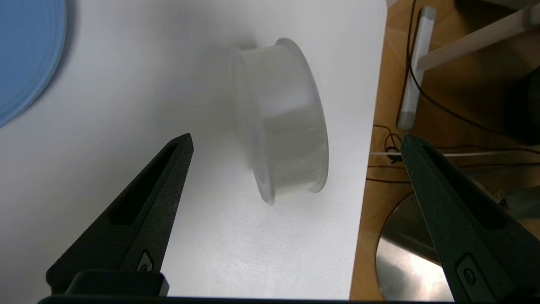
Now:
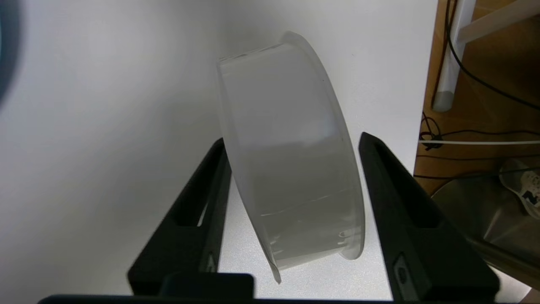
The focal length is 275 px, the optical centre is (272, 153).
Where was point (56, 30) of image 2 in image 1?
[101, 33]
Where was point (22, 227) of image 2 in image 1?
[60, 185]
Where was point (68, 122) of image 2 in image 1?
[105, 103]
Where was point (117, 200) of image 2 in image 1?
[139, 167]
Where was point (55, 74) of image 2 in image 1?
[97, 65]
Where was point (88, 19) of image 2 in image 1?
[126, 26]
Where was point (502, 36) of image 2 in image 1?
[454, 66]
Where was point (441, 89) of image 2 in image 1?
[404, 110]
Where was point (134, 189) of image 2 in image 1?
[153, 158]
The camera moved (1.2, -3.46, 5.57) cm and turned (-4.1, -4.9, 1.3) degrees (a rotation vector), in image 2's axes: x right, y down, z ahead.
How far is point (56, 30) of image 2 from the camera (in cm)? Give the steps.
Match in image 1: (101, 33)
Lens distortion: small
Corrected for the turn = (101, 33) rotated by (4.1, 4.9, -1.3) degrees = (124, 19)
Parallax in x = 124 - 56 = 68 px
Pixels from centre = 124 - 272 = -148 px
Depth = (focal length * move right - pixels from centre * move ahead) / parallax = (275 * 1.2 - (-148) * 5.57) / 68 = (330 - (-824.36)) / 68 = 1154.36 / 68 = 17.0 cm
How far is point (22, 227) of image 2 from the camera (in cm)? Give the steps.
Match in image 1: (60, 185)
Lens distortion: small
Corrected for the turn = (60, 185) rotated by (4.1, 4.9, -1.3) degrees = (97, 168)
Parallax in x = 97 - 22 = 75 px
Pixels from centre = 97 - 272 = -175 px
Depth = (focal length * move right - pixels from centre * move ahead) / parallax = (275 * 1.2 - (-175) * 5.57) / 75 = (330 - (-974.75)) / 75 = 1304.75 / 75 = 17.4 cm
